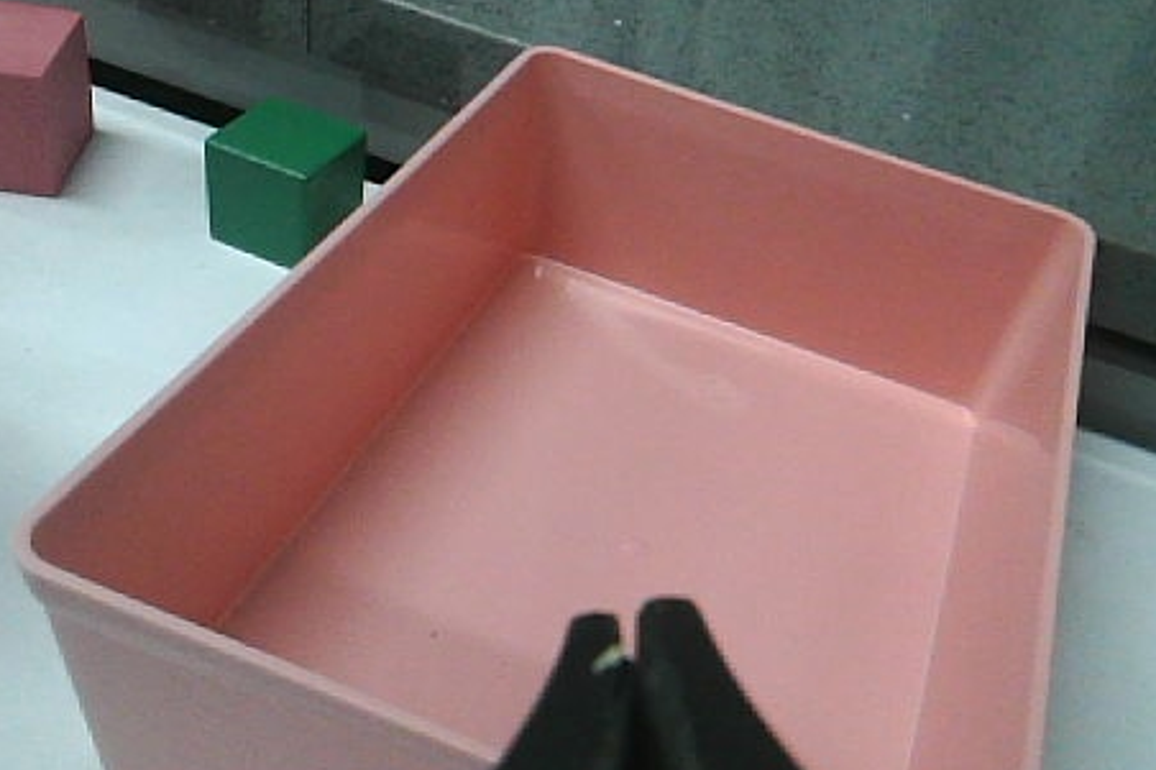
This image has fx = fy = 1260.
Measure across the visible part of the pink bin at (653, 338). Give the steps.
Real span ≈ 25.8 cm
Edges: (112, 437), (1059, 535)
Span in pixels = √((1059 - 112)² + (535 - 437)²) = 952 px
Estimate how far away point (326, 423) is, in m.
0.43
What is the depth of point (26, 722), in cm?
36.5
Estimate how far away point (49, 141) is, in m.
0.54
